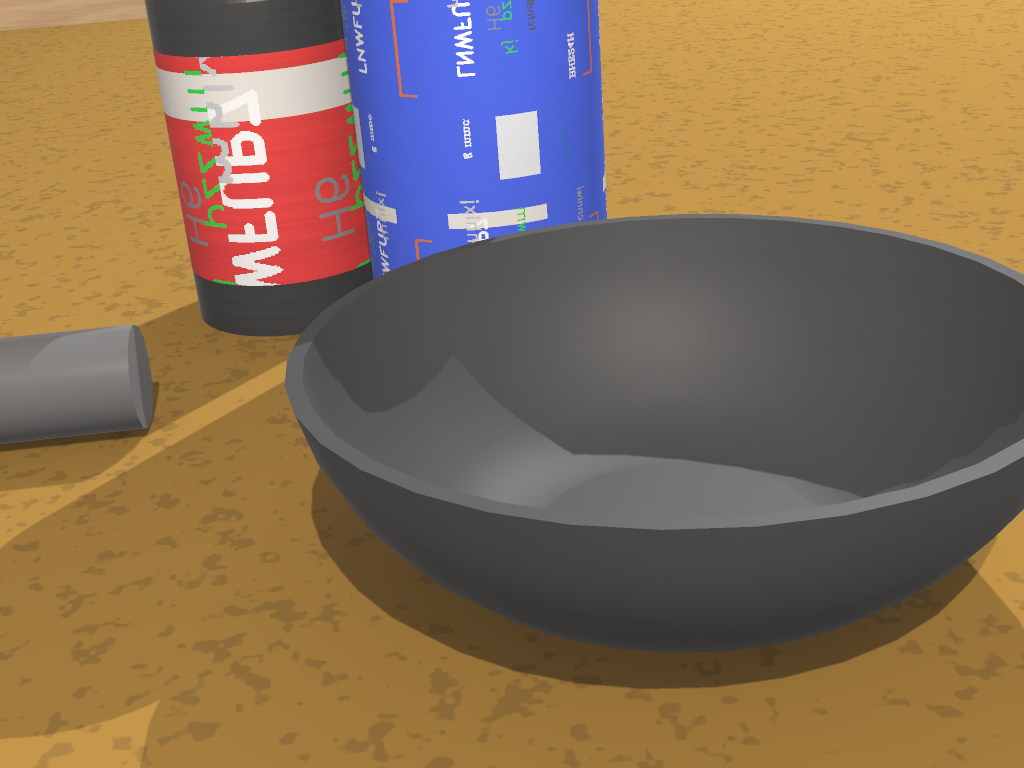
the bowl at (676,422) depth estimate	280 mm
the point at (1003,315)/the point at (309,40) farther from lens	the point at (309,40)
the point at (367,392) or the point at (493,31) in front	the point at (367,392)
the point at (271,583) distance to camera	245 mm
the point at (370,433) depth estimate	245 mm
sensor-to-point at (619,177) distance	486 mm
